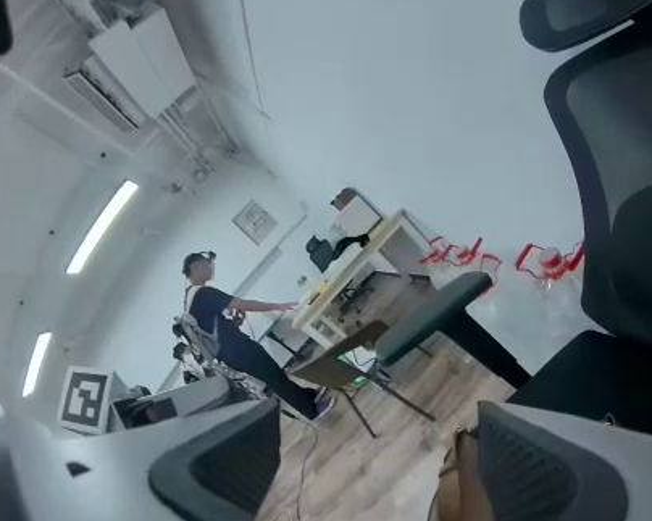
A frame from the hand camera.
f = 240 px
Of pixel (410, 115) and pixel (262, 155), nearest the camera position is pixel (410, 115).
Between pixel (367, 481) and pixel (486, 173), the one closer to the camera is pixel (486, 173).
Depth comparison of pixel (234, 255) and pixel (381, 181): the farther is pixel (234, 255).
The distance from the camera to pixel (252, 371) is 1.75 metres.
